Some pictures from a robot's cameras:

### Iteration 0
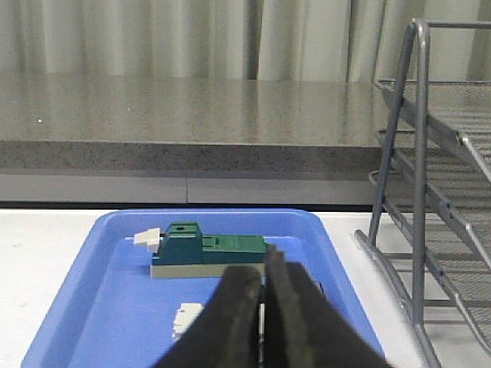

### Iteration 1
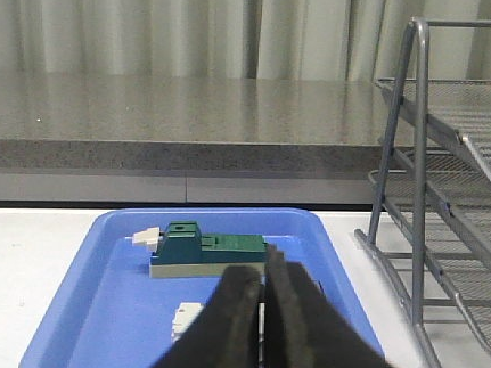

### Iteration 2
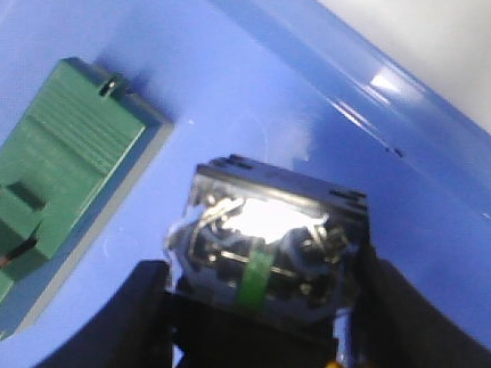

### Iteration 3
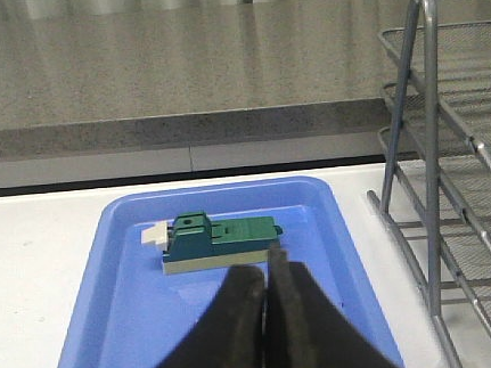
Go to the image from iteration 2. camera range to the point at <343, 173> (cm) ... 22.3
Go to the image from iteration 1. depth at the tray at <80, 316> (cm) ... 49.5
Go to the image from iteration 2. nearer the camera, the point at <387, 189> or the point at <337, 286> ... point at <337, 286>
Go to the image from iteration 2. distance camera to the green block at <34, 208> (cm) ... 22.0
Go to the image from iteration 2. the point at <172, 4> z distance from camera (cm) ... 23.1
